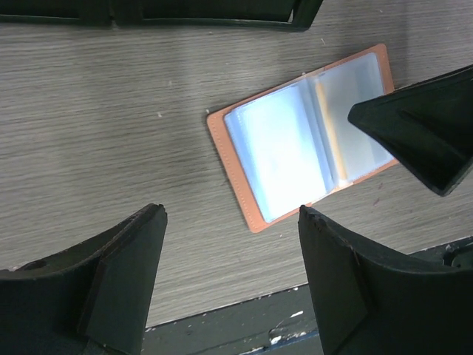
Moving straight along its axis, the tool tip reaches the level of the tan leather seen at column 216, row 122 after 9 cm.
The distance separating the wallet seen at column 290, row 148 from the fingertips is 10 cm.
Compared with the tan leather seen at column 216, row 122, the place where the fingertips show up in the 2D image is lower.
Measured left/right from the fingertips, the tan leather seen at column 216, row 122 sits 1 cm to the left.
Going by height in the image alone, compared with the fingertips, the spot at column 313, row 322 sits lower.
